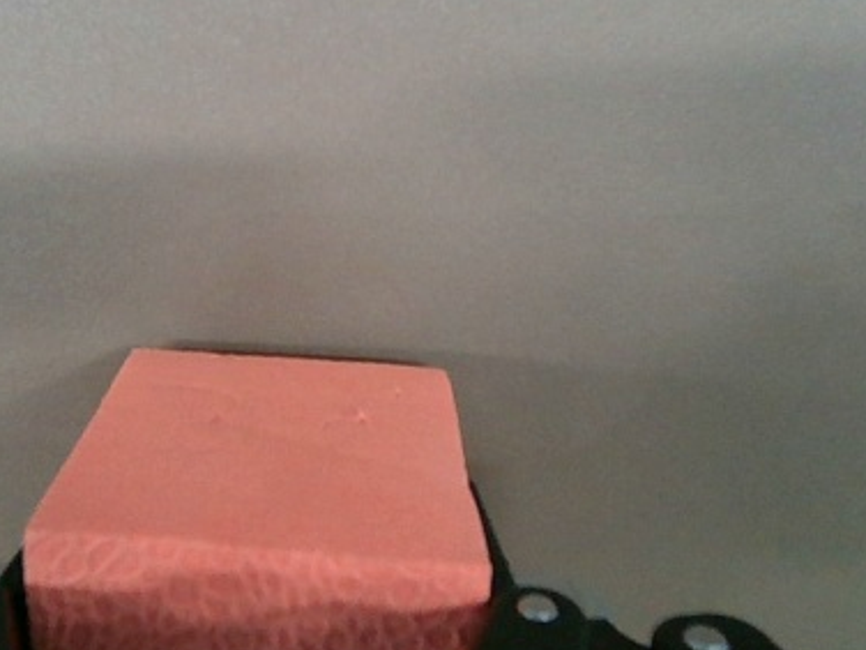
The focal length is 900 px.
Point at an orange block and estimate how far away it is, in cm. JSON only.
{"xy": [259, 568], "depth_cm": 11.5}
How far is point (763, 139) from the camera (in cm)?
17.2
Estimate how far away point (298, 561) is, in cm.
11.5
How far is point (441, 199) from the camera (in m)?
0.17
